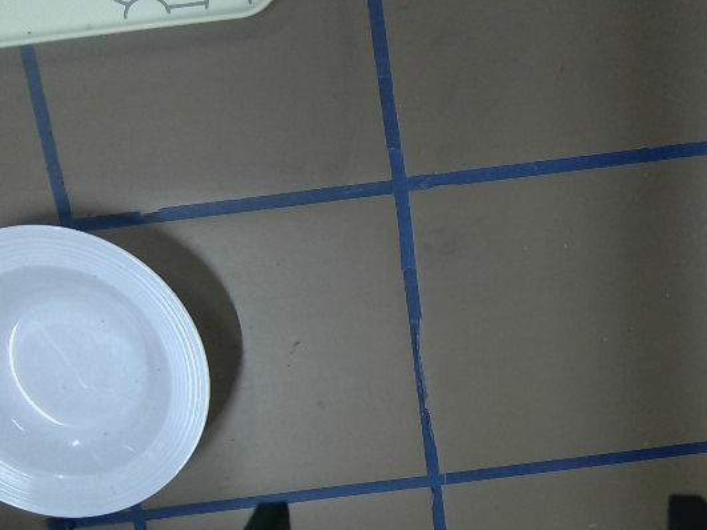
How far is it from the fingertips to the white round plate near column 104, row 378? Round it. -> 0.41 meters
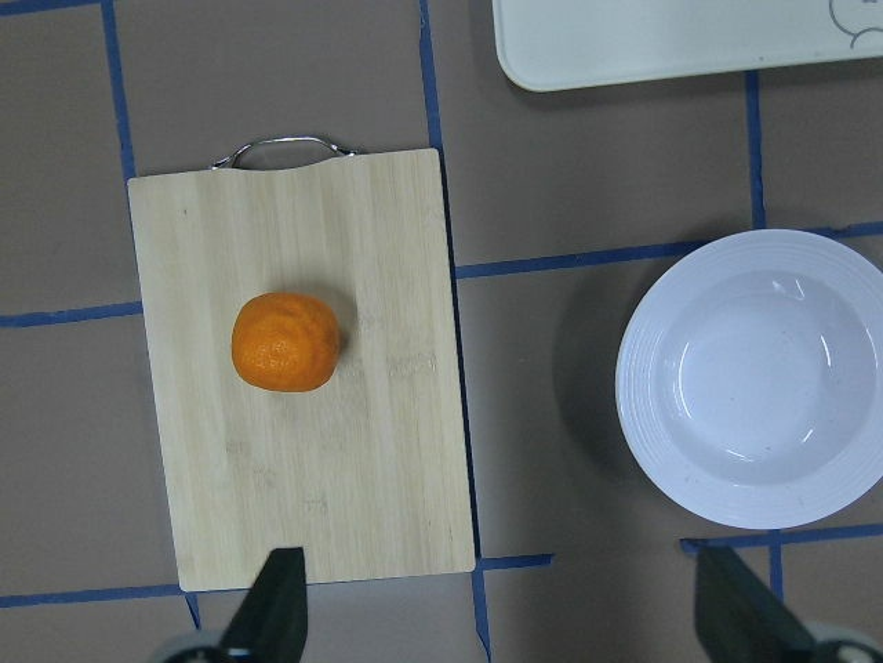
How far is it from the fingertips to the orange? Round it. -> 0.31 meters
